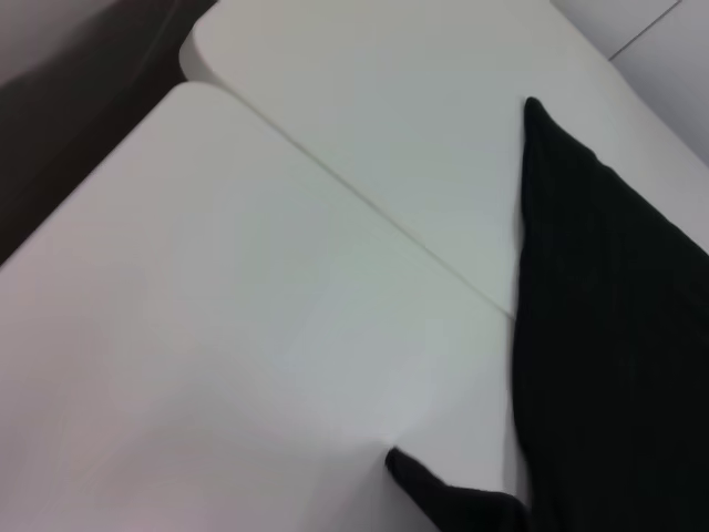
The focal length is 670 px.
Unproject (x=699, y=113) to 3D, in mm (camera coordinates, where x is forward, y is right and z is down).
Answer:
(903, 467, -207)

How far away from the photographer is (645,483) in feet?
1.29

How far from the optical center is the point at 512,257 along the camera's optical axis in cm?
44.7

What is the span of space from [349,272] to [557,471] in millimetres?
149

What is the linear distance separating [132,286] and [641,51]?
32.45 inches

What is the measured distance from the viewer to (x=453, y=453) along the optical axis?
1.036 feet

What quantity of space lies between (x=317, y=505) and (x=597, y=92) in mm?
646

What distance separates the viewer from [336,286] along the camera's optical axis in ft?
1.07

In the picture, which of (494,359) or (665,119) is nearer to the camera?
(494,359)

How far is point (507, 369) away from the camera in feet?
1.24

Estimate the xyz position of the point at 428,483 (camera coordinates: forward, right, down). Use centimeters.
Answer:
(28.1, 3.4, 8.9)

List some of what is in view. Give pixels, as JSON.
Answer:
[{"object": "dark floor", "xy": [67, 100]}]

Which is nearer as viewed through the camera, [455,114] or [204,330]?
[204,330]

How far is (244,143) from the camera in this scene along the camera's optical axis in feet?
1.12

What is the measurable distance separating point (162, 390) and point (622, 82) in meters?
0.78

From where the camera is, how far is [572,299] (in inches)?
17.92

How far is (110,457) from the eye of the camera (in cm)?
21.7

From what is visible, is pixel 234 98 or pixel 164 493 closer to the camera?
pixel 164 493
